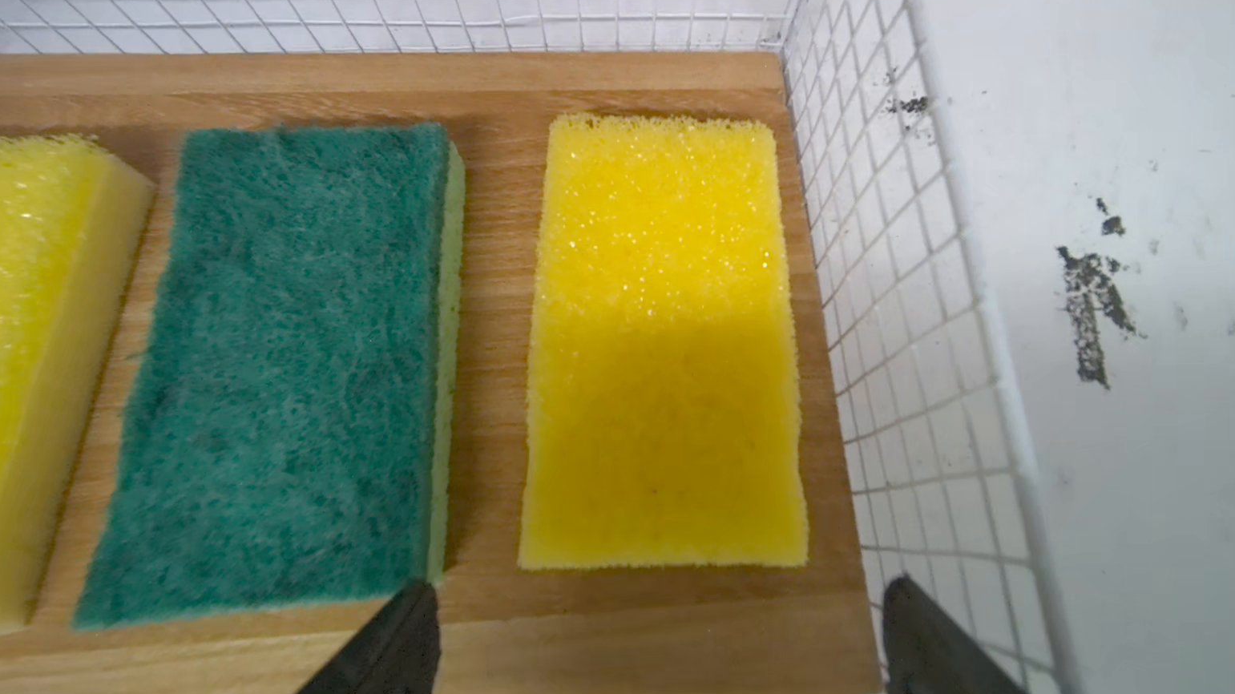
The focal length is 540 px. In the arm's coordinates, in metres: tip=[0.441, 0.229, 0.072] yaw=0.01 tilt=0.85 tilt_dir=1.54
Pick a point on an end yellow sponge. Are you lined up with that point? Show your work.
End yellow sponge: pixel (662, 340)
Where the gripper would land if lowered straight down: (648, 580)
Gap right in the image ≈ 0.003 m
Gap up in the image ≈ 0.055 m
Image right, in the arm's axes = (cos(yaw), sin(yaw)) = (cos(0.01), sin(0.01)) = (1.000, 0.010)
Image up, in the arm's axes = (-sin(yaw), cos(yaw)) = (-0.010, 1.000)
Move = gap right × image right + gap up × image up = 0.003 × (1.000, 0.010) + 0.055 × (-0.010, 1.000) = (0.002, 0.055) m
Goal = tip + move = (0.441, 0.229) + (0.002, 0.055) = (0.443, 0.284) m
Length of the move = √(0.002² + 0.055²) = 0.055 m
Lined up (within 0.02 m)? 0.055 ≥ 0.02, so no
